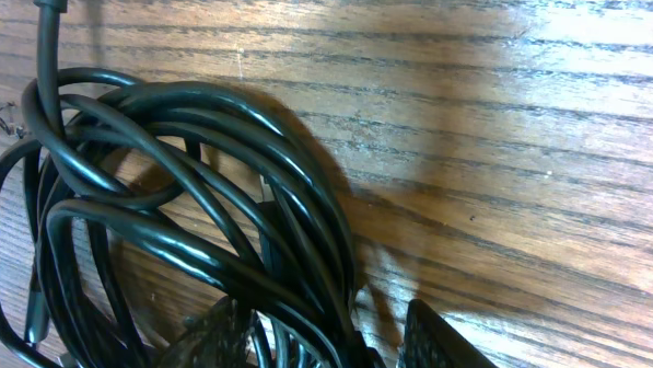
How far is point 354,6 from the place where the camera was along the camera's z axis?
8.3 cm

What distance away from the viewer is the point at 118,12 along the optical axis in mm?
102

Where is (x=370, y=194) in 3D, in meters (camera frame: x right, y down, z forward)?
(0.012, 0.003, 0.095)

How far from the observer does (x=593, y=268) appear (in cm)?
8.5

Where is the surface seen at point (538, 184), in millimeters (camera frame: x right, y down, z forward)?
(50, 0, 83)

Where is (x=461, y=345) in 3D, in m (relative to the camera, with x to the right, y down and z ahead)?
(0.026, 0.031, 0.067)

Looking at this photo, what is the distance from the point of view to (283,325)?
89mm

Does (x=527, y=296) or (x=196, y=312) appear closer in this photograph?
(x=527, y=296)

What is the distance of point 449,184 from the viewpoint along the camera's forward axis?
8.9 cm

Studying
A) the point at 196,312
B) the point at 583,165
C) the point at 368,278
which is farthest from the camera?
the point at 196,312

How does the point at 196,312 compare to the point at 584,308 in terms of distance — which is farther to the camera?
the point at 196,312

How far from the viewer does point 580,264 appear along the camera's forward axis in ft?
0.279

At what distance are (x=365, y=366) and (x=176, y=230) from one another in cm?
6.1

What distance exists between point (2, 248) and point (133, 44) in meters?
0.112

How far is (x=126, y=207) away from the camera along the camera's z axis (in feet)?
0.286

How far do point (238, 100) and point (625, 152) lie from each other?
0.090m

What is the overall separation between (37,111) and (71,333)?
0.078 meters

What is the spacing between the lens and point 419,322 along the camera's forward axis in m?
0.080

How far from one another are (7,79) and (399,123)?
5.21 inches

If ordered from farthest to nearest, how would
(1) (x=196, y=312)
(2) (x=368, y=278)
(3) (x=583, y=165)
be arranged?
1. (1) (x=196, y=312)
2. (2) (x=368, y=278)
3. (3) (x=583, y=165)

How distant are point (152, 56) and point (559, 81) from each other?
10.5 centimetres

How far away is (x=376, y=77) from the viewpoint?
3.41 inches

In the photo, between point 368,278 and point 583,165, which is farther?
point 368,278
